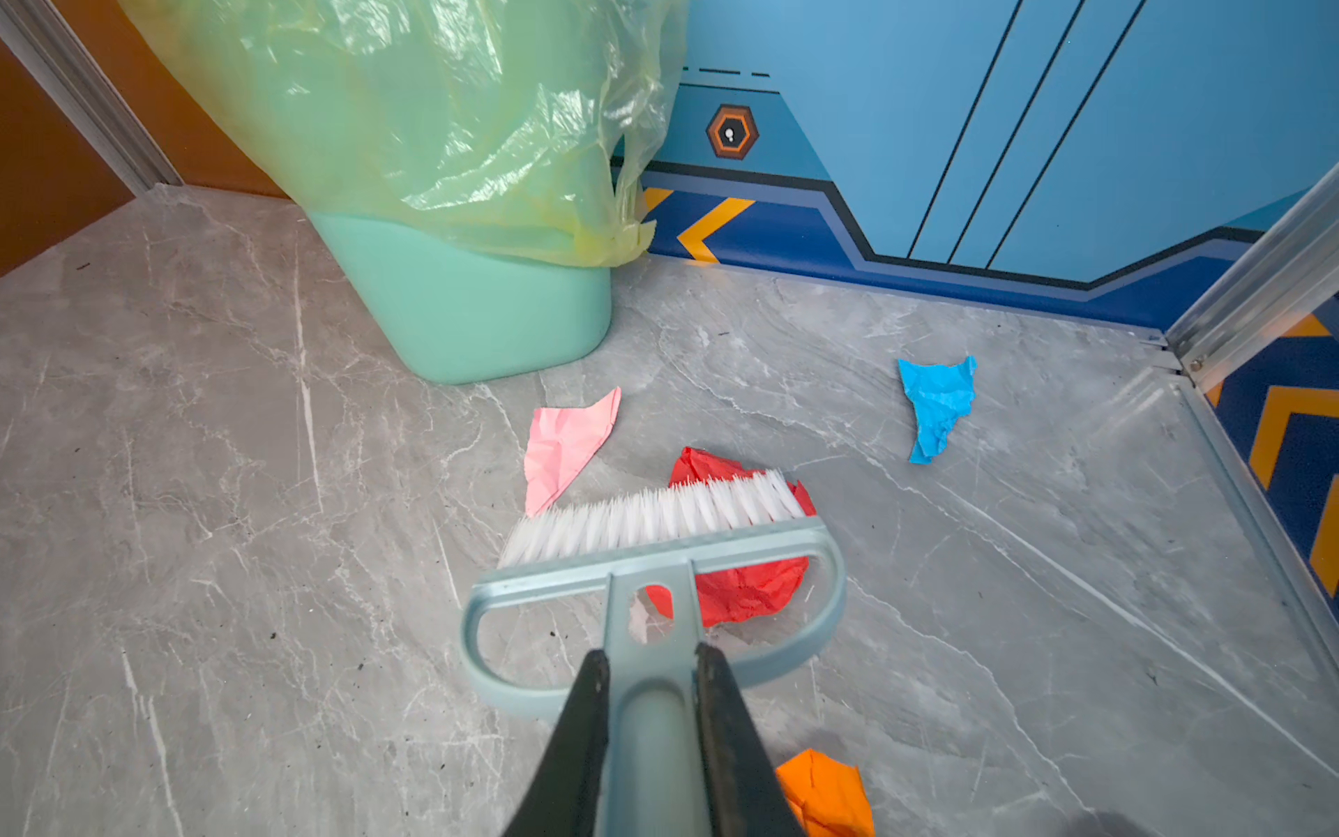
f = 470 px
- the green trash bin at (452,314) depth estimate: 0.331 metres
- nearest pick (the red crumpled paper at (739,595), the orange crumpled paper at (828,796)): the orange crumpled paper
